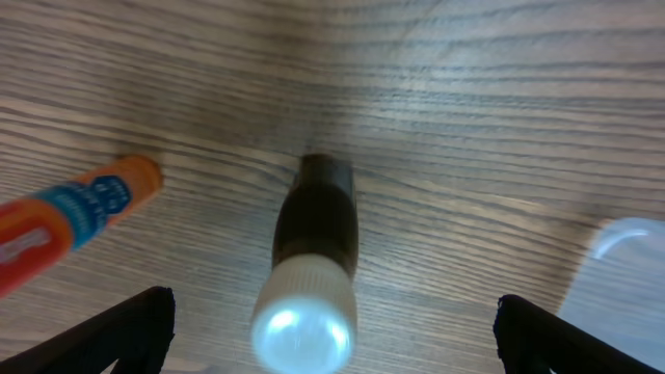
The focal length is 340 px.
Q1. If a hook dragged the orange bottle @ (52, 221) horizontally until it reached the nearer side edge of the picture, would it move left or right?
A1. Left

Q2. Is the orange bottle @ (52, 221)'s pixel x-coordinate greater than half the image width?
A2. No

